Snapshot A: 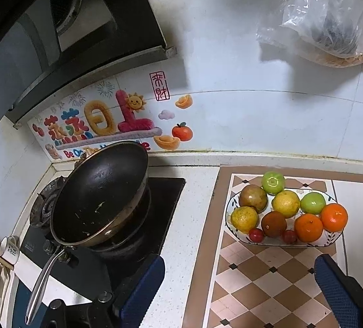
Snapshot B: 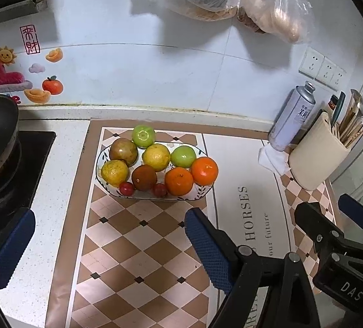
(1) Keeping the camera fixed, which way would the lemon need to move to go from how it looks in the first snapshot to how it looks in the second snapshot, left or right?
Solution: left
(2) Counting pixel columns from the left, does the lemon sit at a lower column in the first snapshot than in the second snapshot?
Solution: no
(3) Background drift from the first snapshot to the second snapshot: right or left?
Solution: left
